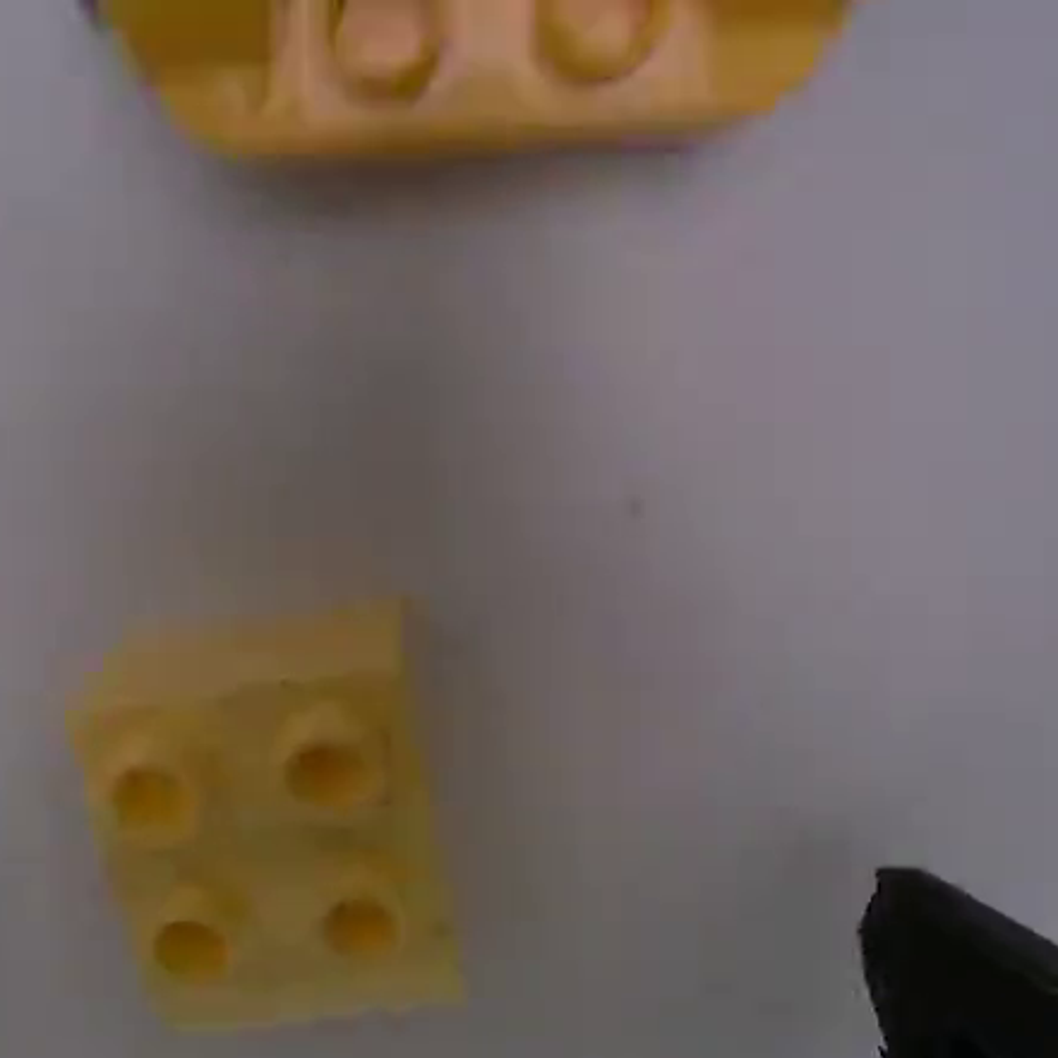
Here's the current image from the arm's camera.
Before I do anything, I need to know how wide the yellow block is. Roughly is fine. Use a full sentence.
For the yellow block, the width is 0.03 m.
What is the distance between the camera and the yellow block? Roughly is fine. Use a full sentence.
The distance from the camera to the yellow block comes out to 0.09 m.
